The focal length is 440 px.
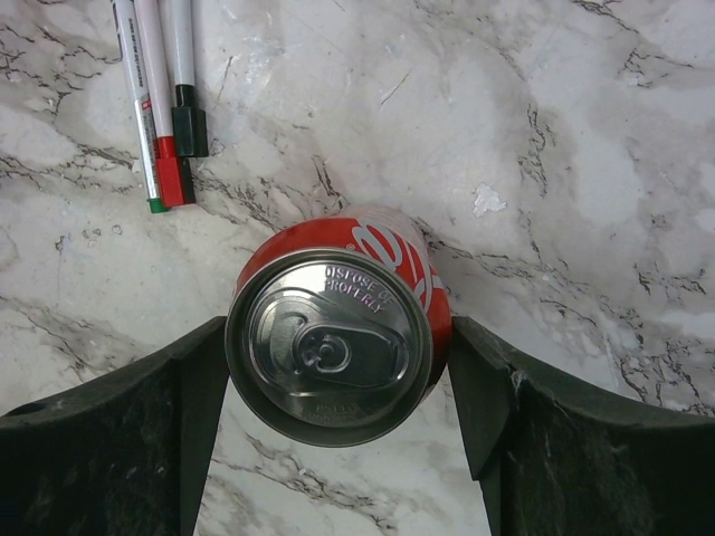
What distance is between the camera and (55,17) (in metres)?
0.217

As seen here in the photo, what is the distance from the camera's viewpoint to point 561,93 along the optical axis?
0.199 metres

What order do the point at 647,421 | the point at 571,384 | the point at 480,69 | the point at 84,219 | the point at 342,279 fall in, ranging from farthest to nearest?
the point at 84,219 > the point at 480,69 > the point at 342,279 > the point at 571,384 > the point at 647,421

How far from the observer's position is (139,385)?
0.285 ft

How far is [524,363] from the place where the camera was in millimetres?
99

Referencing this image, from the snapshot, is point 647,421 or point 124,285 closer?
point 647,421

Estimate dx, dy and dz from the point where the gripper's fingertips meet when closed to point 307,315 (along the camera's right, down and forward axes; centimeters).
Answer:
(-0.6, -0.7, -3.9)

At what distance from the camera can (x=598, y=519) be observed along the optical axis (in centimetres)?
6.4

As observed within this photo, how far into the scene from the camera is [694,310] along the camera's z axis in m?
0.211

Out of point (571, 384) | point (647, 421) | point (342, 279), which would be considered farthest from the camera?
point (342, 279)

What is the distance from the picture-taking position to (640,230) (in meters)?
0.207

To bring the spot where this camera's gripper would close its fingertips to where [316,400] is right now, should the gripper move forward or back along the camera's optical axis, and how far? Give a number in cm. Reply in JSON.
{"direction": "back", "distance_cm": 3.4}

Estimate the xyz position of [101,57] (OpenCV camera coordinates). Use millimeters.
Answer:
(-130, -107, 218)

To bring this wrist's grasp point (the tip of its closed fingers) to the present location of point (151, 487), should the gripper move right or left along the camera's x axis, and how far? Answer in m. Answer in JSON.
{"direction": "left", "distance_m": 0.035}

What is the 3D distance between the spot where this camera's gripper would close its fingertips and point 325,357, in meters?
0.039

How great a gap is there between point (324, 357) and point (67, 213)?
0.203 metres

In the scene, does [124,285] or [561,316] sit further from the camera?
[124,285]

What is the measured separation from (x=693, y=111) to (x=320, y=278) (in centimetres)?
19.5

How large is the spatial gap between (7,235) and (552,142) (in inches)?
11.51

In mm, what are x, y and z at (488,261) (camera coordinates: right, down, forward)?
(64, -4, 217)

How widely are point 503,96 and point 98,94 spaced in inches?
7.90

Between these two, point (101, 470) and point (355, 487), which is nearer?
point (101, 470)

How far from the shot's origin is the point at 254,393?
118mm

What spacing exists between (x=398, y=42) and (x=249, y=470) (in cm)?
24.3

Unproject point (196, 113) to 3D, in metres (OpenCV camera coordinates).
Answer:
(-0.079, -0.075, 0.210)

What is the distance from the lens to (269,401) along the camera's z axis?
0.388 feet

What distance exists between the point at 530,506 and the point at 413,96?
0.177 m
